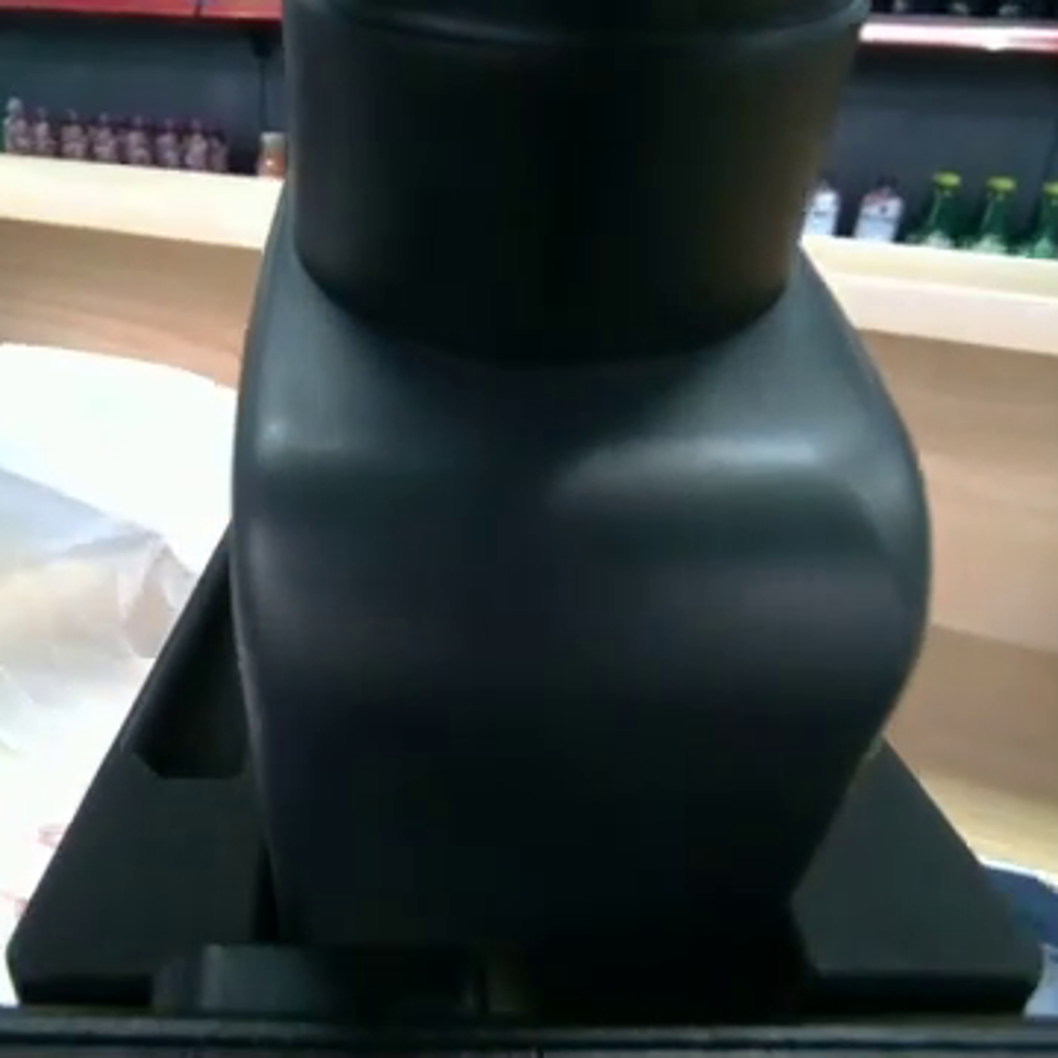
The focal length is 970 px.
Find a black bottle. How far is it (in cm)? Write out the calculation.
Position in the image: (583, 539)
Edges: (236, 476), (918, 476)
Size in pixels = 918 - 236 = 682 px
Real size ~ 3.8 cm
Distance = focal length * real size / size in pixels = 970 * 3.8 / 682 = 5.4 cm
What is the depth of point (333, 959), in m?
0.066
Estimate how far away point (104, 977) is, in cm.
6.7
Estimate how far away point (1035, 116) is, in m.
1.658
